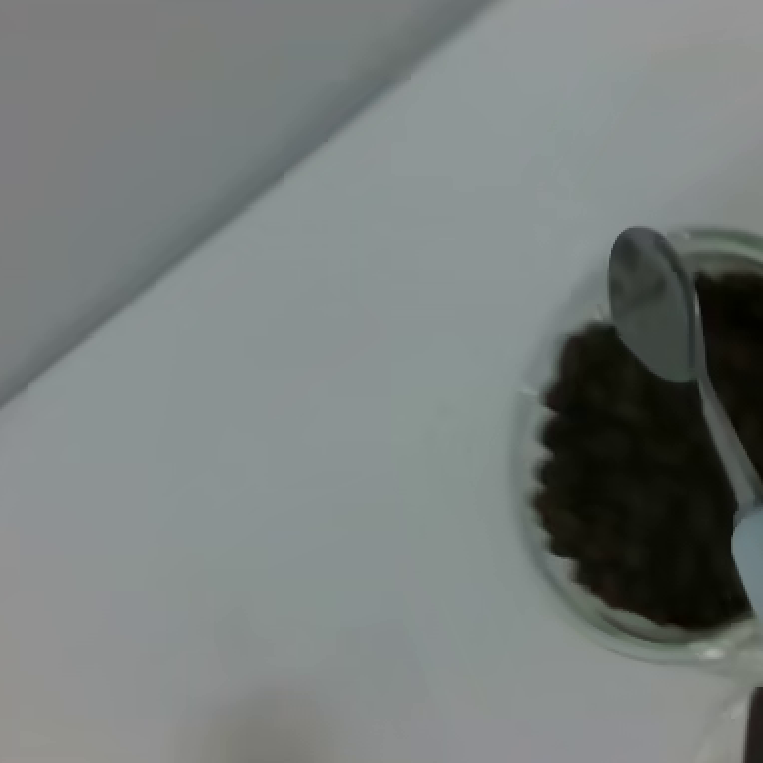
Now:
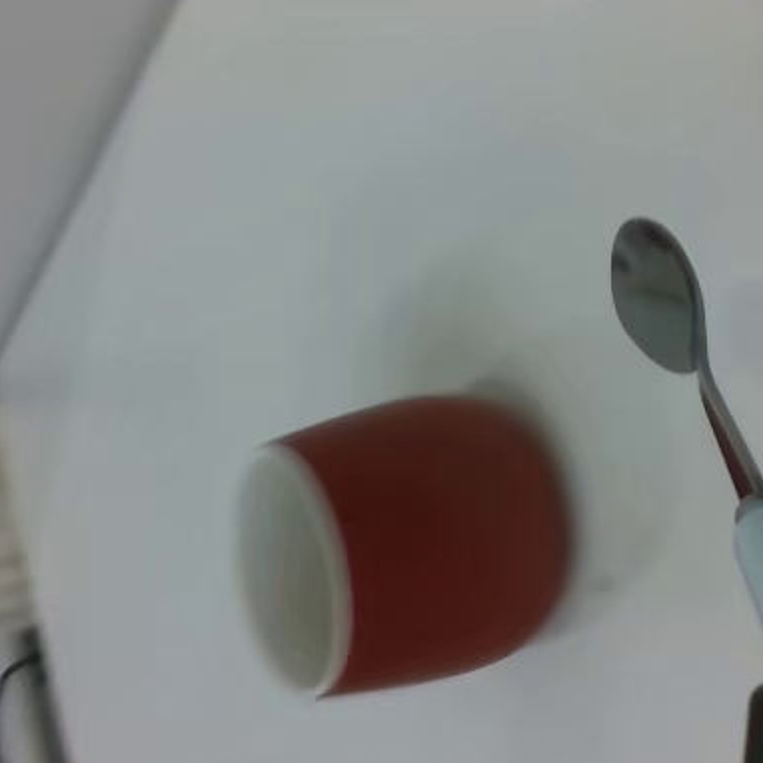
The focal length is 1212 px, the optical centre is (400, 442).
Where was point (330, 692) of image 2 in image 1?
out of view
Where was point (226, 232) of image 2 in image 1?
[94, 559]
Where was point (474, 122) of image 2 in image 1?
[353, 581]
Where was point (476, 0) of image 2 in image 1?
[378, 480]
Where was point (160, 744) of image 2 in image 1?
out of view
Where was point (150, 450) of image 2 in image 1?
out of view
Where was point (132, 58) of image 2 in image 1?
[44, 359]
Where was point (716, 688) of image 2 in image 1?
out of view
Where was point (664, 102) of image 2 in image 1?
[523, 652]
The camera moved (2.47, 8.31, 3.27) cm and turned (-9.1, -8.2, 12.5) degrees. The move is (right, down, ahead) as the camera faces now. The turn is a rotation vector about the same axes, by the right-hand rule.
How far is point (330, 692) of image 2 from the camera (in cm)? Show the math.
Match in image 1: out of view, so can't triangulate
Estimated depth ~ 36.0 cm
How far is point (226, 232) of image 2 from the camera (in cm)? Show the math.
Match in image 1: (94, 559)
Lens distortion: small
Corrected for the turn = (94, 559) rotated by (9.1, 8.2, -12.5) degrees = (284, 410)
Shift in y = 410 - 232 = 178 px
Pixels from centre = 410 - 442 = -32 px
Depth = (focal length * move down - pixels from centre * move ahead) / shift = (1212 * 8.31 - (-32) * 3.27) / 178 = (10071.72 - (-104.64)) / 178 = 10176.36 / 178 = 57.2 cm
